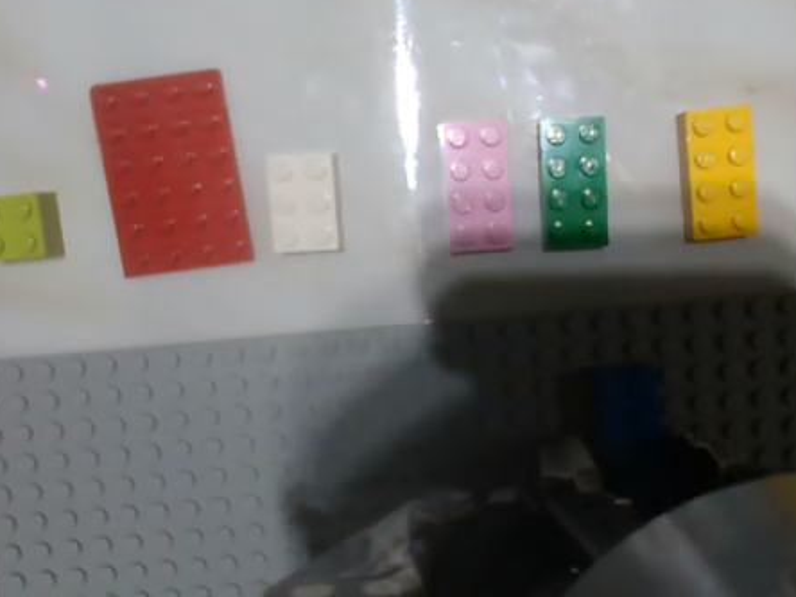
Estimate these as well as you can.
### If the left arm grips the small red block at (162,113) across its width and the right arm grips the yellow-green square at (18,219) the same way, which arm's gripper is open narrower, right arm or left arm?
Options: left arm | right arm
right arm

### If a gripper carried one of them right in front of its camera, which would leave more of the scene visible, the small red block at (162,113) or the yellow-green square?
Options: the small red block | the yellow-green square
the yellow-green square

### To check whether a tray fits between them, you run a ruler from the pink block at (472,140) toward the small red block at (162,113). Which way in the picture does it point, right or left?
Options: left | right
left

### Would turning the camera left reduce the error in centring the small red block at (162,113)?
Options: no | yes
yes

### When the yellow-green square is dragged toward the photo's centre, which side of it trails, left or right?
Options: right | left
left

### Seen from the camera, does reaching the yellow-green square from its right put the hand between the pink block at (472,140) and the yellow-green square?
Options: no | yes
yes

